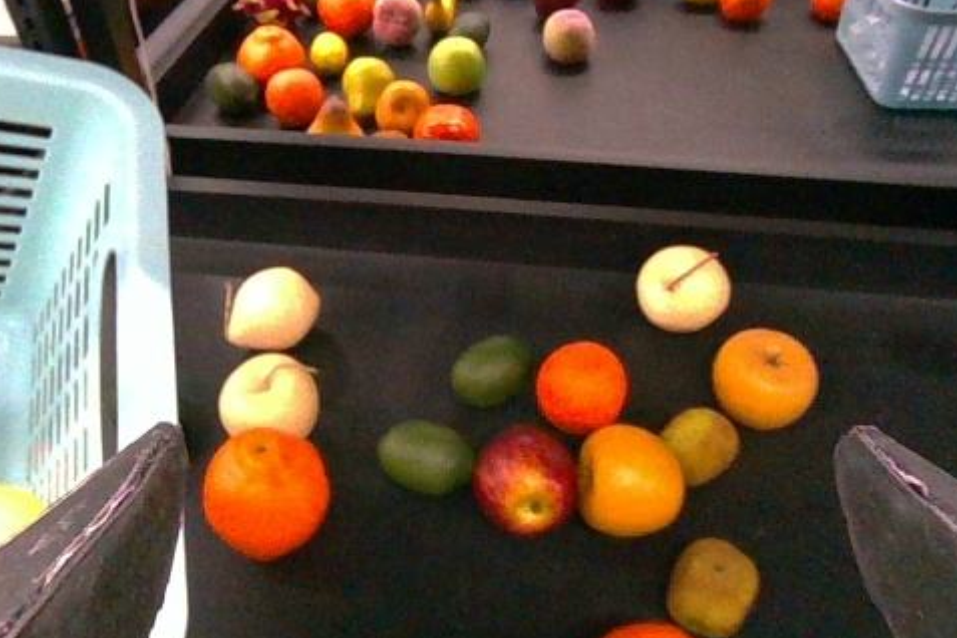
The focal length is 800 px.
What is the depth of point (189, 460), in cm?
70.1
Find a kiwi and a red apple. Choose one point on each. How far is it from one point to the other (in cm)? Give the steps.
Kiwi: at (715, 586), depth ≈ 56.3 cm
Red apple: at (524, 478), depth ≈ 61.0 cm
Gap across the image ≈ 14.6 cm
Depth gap = 61.0 - 56.3 = 4.7 cm
Total distance = √(gap across the image² + depth gap²) = √(14.6² + 4.7²) = 15.3 cm
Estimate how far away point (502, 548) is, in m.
0.630
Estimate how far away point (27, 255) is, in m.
0.453
